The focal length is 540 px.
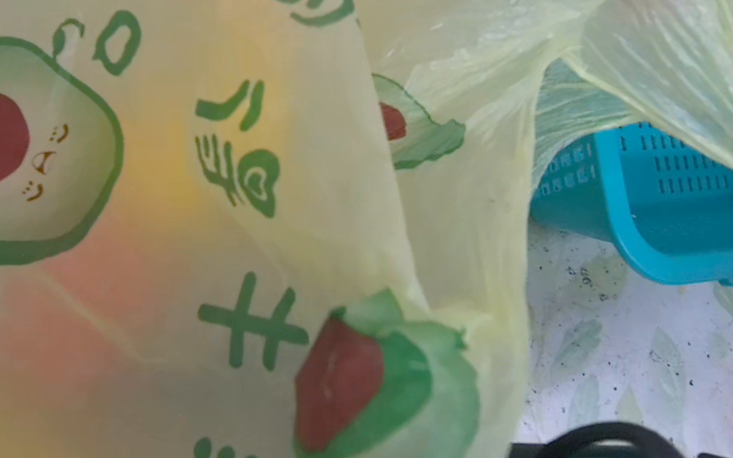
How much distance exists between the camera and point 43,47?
0.127 m

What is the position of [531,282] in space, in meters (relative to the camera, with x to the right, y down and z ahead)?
(0.104, 0.030, 0.361)

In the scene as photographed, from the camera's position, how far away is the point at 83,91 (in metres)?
0.123

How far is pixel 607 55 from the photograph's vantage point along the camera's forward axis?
14.5 centimetres

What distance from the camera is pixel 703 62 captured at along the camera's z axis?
0.144 meters

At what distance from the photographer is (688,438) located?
1.278 feet

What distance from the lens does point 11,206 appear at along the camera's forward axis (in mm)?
123

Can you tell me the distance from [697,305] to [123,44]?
1.363 feet

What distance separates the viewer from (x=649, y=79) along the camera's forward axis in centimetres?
14.8

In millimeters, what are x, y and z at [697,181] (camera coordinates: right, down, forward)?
(242, -35, 418)

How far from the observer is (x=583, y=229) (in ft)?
1.014

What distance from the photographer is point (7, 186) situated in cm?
12.4

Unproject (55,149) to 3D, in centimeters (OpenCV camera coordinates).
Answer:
(-7.4, -1.8, 12.3)

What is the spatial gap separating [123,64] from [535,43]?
0.102m
